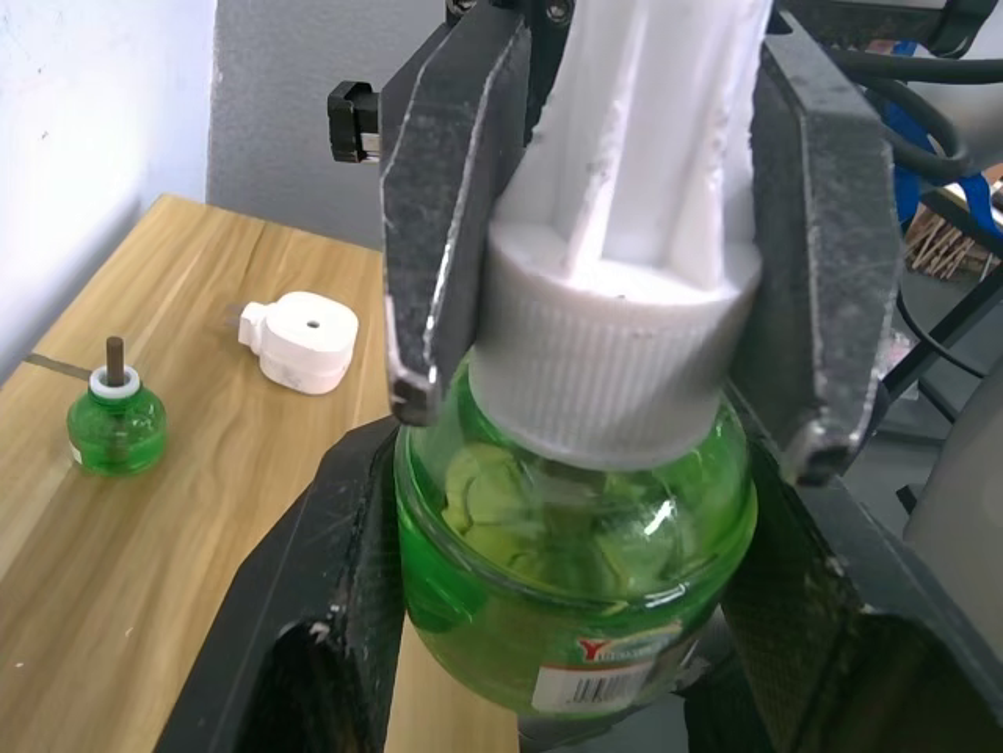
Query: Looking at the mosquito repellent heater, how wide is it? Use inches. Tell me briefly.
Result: roughly 3.1 inches
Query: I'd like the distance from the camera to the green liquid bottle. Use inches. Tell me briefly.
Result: About 2.4 inches.
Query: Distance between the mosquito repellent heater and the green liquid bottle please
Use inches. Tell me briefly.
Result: Straight line: 13.5 inches.
